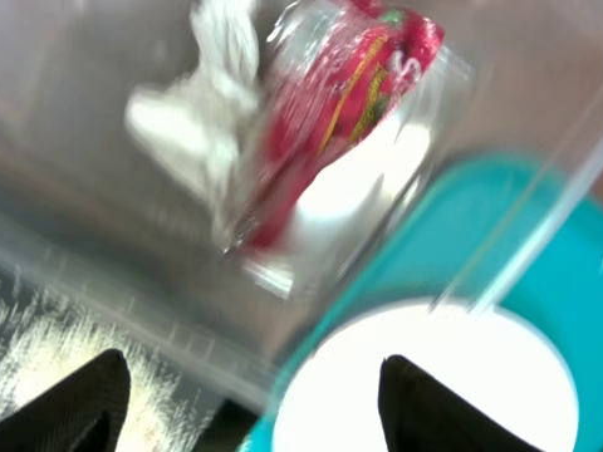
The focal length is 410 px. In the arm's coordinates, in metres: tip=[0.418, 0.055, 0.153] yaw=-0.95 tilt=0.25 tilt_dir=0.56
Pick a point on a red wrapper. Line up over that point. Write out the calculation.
Red wrapper: pixel (357, 49)
Where the gripper would land: (251, 243)
Gap right in the picture ≈ 0.047 m
Gap up in the picture ≈ 0.093 m
Picture right, in the arm's axes = (cos(yaw), sin(yaw)) = (cos(-0.95), sin(-0.95)) = (0.582, -0.813)
Picture up, in the arm's axes = (-sin(yaw), cos(yaw)) = (0.813, 0.582)
Move = gap right × picture right + gap up × picture up = 0.047 × (0.582, -0.813) + 0.093 × (0.813, 0.582) = (0.103, 0.016) m
New position = tip + move = (0.418, 0.055) + (0.103, 0.016) = (0.521, 0.071) m
Distance to move = √(0.103² + 0.016²) = 0.104 m
Lined up before the move (within 0.02 m)? 0.104 ≥ 0.02, so no
